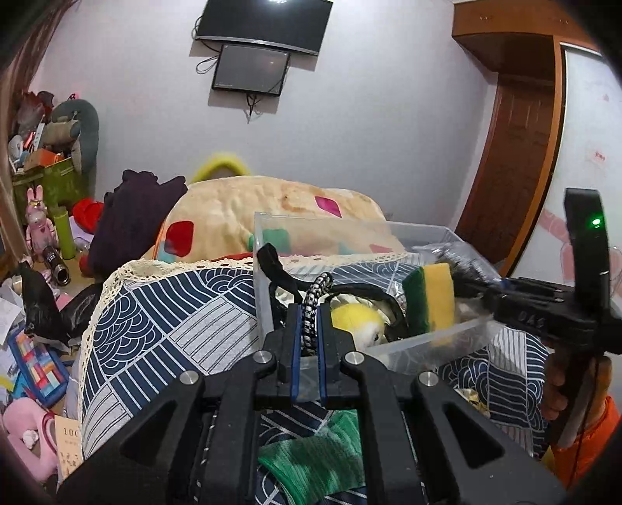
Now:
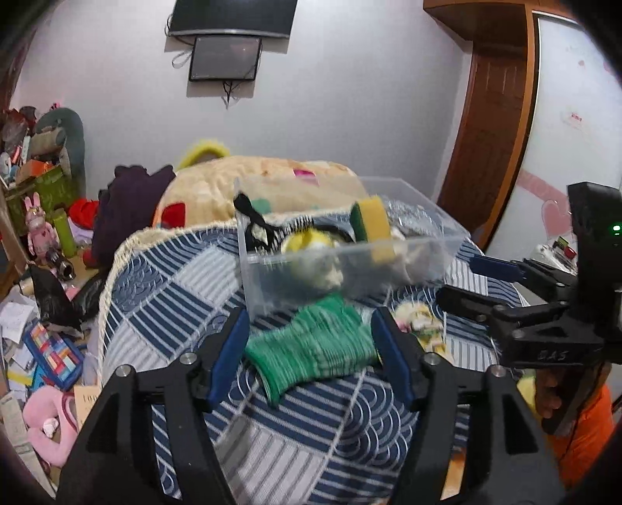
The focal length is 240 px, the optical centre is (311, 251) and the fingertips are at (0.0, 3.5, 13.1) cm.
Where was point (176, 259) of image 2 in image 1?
[174, 307]
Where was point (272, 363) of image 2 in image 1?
[299, 477]
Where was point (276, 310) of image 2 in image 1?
[303, 400]
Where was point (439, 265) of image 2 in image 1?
[486, 337]
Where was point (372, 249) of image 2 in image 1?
[433, 340]
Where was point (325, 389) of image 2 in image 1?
[362, 495]
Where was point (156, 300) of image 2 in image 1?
[145, 363]
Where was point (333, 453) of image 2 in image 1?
out of view
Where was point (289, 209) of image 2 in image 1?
[313, 247]
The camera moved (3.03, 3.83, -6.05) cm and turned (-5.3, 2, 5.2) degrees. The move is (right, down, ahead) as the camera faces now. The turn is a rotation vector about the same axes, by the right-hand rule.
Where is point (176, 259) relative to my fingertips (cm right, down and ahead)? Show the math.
Same point in image 1: (174, 307)
Lens distortion: too large to triangulate
Depth by eye ≈ 26.2 cm
Right of the camera ≈ -16.6 cm
Down from the camera ≈ 1.0 cm
Offset = (right, down, depth) - fingertips = (-16.6, 1.0, 26.2) - (0.0, 3.5, 13.1) = (-16.6, -2.5, 13.1) cm
Between the fingers? no
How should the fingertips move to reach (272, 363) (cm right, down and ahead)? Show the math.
Same point in image 1: (299, 477)
Lens distortion: too large to triangulate
Depth by eye ≈ 16.6 cm
Right of the camera ≈ -3.0 cm
Down from the camera ≈ 8.5 cm
Offset = (right, down, depth) - fingertips = (-3.0, 8.5, 16.6) - (0.0, 3.5, 13.1) = (-3.0, 5.0, 3.5) cm
Between the fingers? no
